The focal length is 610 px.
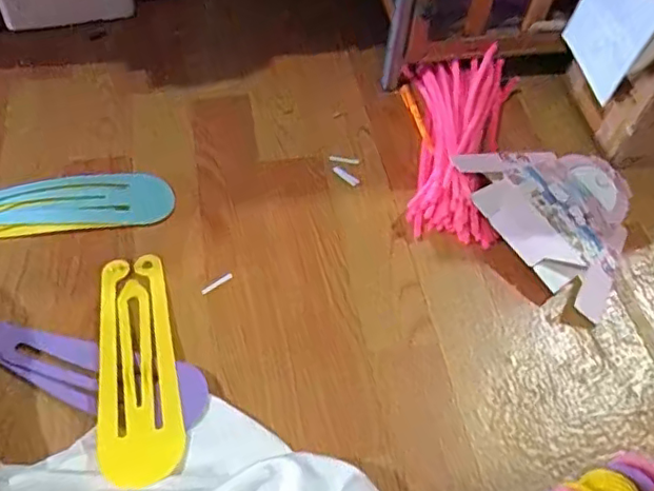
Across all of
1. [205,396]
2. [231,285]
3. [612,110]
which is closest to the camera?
[205,396]

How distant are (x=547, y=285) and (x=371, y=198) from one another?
23.6cm

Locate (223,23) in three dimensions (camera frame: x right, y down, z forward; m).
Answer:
(-0.175, -0.375, 1.037)

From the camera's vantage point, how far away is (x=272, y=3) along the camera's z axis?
103.6 centimetres

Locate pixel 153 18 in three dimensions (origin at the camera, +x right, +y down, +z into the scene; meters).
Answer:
(-0.279, -0.365, 0.985)

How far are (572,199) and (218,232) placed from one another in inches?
17.51

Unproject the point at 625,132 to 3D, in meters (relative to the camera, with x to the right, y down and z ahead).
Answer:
(0.381, -0.145, 0.783)

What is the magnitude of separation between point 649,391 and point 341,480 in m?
0.37

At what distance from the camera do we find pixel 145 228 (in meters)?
0.74

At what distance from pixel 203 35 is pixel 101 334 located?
0.60 meters

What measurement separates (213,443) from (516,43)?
663mm

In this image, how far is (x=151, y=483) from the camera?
547 mm

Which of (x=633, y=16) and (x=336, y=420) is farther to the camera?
(x=633, y=16)

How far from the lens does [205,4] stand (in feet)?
3.30

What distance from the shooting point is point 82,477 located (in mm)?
540

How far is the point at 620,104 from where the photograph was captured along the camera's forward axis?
2.662 ft

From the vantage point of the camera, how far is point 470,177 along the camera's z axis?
29.82 inches

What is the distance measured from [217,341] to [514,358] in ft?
1.06

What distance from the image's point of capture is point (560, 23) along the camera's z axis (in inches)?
33.18

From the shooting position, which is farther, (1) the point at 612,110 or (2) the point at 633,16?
(1) the point at 612,110

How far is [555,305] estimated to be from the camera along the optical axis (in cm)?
71.0

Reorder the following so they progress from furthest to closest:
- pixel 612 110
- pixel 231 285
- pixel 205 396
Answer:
pixel 612 110
pixel 231 285
pixel 205 396

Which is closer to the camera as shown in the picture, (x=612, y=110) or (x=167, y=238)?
(x=167, y=238)
